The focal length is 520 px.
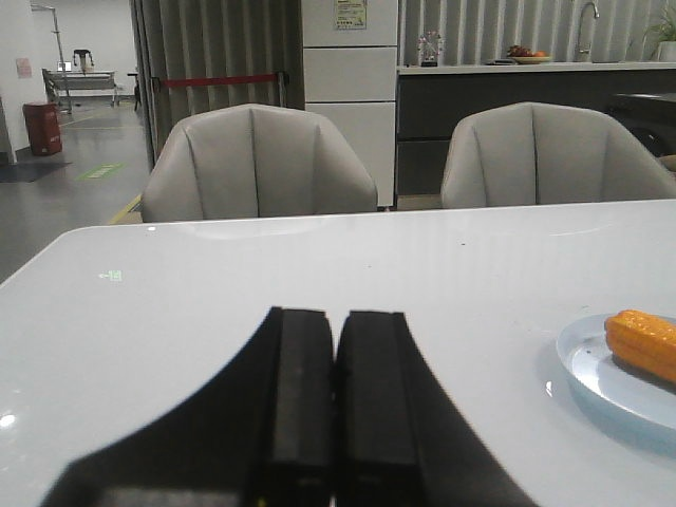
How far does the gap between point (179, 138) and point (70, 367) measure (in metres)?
0.73

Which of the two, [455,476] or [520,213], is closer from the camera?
[455,476]

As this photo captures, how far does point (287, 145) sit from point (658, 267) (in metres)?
0.78

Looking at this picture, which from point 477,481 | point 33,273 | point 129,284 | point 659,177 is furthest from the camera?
point 659,177

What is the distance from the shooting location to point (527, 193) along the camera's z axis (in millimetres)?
1150

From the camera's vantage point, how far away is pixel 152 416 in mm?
411

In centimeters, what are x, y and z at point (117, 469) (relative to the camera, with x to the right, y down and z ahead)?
(-2.7, 2.9, 6.3)

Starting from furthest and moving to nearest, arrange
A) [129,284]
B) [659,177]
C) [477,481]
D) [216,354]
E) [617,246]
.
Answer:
[659,177], [617,246], [129,284], [216,354], [477,481]

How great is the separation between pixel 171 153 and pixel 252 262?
50.5 centimetres

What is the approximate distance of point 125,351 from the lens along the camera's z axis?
1.657 feet

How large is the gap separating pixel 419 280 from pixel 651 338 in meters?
0.27

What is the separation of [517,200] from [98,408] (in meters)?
0.95

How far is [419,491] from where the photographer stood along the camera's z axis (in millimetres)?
68

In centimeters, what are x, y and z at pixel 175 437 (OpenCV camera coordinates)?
(-2.2, 2.8, 7.1)

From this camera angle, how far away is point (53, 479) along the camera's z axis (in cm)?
35.0

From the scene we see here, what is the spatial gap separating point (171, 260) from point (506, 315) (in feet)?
1.49

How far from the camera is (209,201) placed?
1144 millimetres

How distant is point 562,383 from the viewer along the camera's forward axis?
0.44 meters

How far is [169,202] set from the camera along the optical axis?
41.89 inches

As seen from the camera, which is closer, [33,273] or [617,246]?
[33,273]

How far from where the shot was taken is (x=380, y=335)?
0.10 metres

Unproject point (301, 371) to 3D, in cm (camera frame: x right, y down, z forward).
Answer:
(-0.7, 2.5, 9.3)

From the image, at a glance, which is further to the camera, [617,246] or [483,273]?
[617,246]
